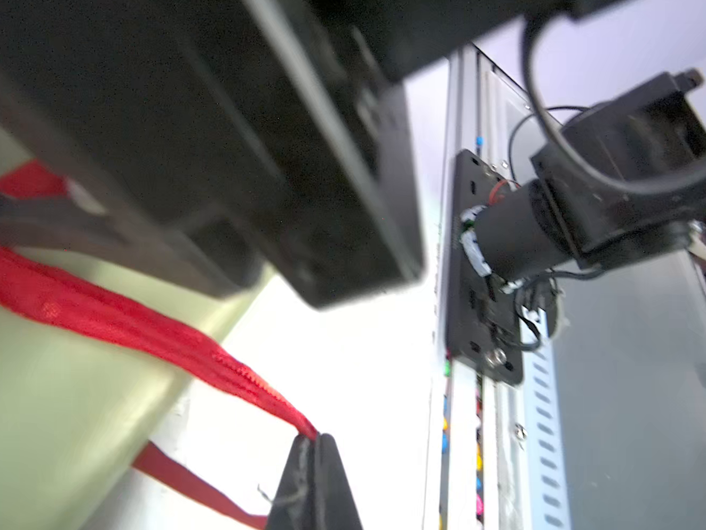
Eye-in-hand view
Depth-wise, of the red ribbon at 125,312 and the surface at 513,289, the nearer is the red ribbon at 125,312.
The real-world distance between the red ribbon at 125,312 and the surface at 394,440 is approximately 16.9 centimeters.
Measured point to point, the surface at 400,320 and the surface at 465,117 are 26.6 centimeters apart.
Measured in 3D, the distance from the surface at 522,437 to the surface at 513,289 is 10.4 centimeters.
